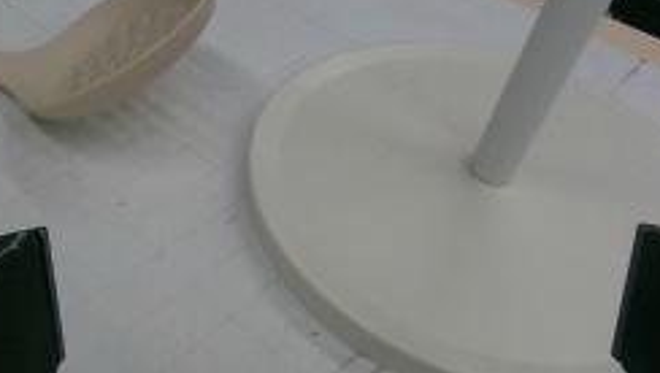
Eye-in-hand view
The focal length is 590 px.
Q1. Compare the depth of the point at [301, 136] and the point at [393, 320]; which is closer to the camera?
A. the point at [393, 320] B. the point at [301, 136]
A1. A

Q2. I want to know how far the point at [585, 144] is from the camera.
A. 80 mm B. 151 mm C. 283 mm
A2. C

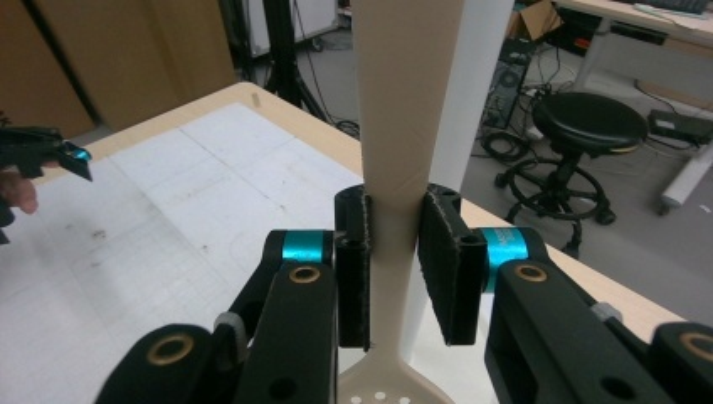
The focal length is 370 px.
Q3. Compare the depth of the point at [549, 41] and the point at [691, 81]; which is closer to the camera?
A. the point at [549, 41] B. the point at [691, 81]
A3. B

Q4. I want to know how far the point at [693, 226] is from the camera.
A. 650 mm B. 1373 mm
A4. B

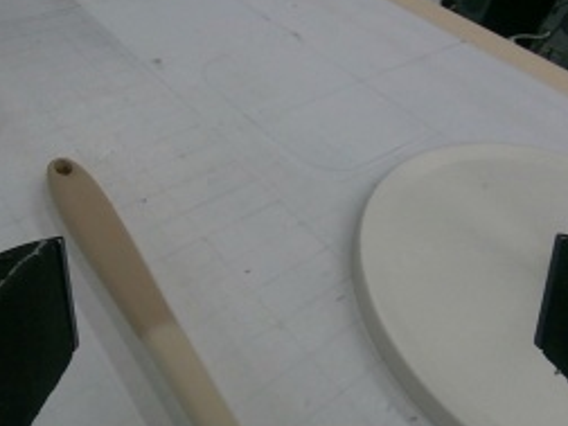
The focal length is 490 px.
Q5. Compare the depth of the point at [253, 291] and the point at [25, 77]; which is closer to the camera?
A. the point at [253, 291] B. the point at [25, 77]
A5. A

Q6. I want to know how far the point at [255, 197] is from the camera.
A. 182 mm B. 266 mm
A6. B

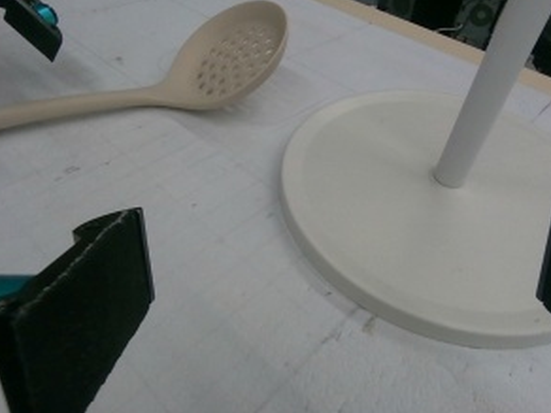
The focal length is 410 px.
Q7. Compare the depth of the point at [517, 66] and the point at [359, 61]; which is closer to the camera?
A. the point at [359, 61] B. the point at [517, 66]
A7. B

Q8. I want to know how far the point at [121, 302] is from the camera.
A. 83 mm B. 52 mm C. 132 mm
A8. A

